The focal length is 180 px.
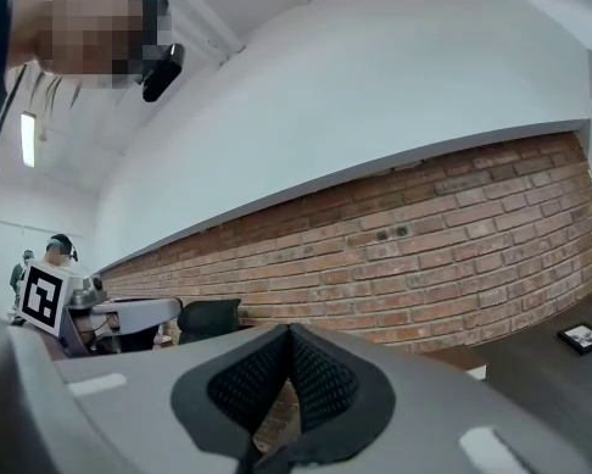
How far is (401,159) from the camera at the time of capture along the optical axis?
507mm

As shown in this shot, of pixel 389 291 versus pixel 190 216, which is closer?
pixel 389 291

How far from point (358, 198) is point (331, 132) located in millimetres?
253

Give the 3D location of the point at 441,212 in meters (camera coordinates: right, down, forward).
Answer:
(0.480, -0.078, 0.516)

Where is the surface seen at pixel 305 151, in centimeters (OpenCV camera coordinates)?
(3.4, -30.1, 61.1)

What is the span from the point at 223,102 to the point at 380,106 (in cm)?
89.3

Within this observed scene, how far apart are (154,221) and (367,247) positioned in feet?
4.30

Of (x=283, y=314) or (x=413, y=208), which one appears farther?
(x=283, y=314)

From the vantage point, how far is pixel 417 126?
45.3 cm

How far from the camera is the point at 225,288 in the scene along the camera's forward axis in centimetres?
87.2

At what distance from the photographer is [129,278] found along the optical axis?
60.72 inches

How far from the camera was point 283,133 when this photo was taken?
66.6 centimetres

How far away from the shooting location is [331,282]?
65.5 centimetres

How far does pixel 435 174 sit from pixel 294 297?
0.69m

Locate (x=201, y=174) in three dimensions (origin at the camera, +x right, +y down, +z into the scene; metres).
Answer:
(-0.495, -0.327, 0.868)

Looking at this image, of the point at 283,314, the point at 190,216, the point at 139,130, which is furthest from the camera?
the point at 139,130

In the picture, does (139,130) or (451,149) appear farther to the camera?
(139,130)

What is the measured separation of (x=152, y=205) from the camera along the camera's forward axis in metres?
1.11

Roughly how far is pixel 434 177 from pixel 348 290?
497 mm

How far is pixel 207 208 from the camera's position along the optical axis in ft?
2.64

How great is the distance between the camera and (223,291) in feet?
2.88

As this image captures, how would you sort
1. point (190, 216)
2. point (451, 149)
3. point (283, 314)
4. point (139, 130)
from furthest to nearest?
point (139, 130), point (190, 216), point (283, 314), point (451, 149)

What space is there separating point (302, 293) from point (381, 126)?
2.135 feet
